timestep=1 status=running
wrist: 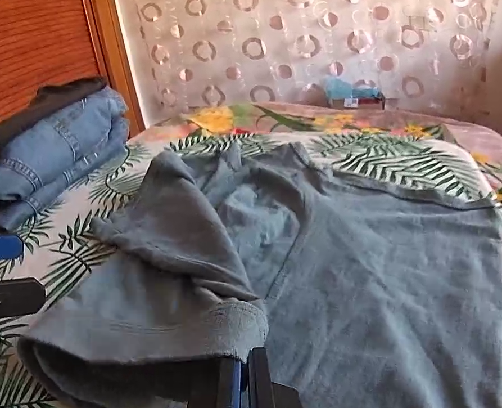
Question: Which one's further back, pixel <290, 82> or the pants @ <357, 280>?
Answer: pixel <290, 82>

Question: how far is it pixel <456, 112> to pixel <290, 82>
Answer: 0.996 m

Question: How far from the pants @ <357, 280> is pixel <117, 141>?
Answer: 0.415 m

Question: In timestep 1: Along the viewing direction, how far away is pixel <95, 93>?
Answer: 0.444 m

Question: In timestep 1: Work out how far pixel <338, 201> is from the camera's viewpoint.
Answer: 0.275 m

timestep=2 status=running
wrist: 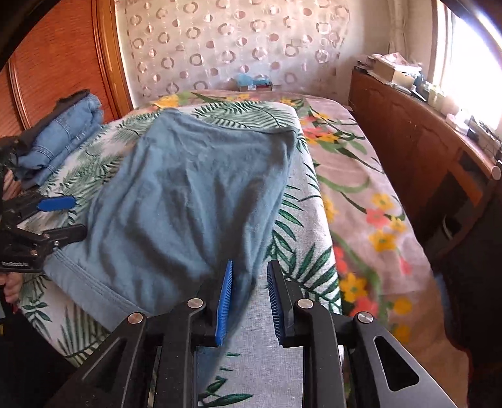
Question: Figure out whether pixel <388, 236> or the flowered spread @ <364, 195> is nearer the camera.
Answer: pixel <388, 236>

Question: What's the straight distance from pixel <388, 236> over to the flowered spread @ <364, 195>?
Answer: 0.158 m

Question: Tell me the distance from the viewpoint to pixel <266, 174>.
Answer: 0.194 m

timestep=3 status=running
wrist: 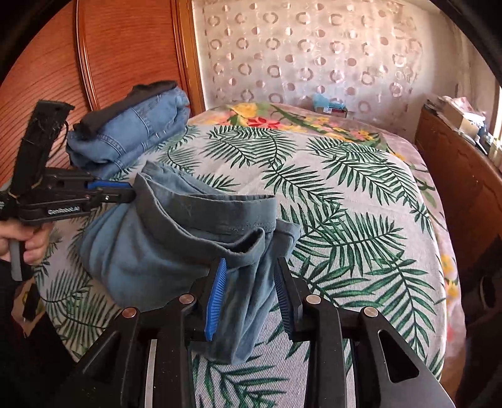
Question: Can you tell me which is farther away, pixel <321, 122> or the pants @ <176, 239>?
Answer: pixel <321, 122>

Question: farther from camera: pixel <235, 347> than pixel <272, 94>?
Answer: no

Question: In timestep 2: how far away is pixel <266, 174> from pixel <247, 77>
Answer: 1.892 m

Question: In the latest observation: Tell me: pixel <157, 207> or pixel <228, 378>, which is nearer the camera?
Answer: pixel <228, 378>

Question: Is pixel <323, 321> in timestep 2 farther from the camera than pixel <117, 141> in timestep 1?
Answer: no

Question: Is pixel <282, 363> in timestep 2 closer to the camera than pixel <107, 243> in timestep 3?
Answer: yes

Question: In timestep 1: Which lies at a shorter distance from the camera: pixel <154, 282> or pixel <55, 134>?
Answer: pixel <154, 282>

